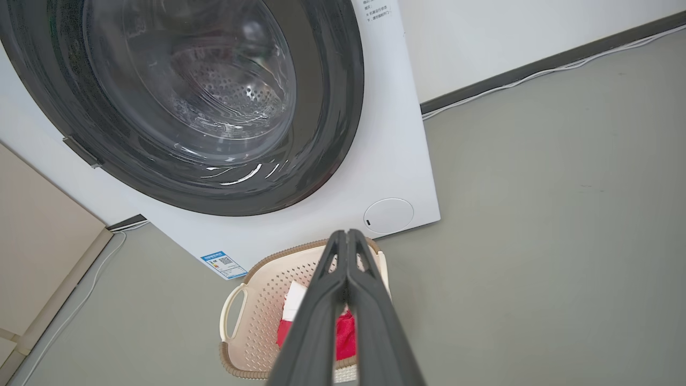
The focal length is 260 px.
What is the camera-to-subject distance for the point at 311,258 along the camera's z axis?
0.543 meters

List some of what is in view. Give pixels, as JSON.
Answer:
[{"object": "basket", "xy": [263, 289]}]

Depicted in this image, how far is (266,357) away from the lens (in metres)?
0.487
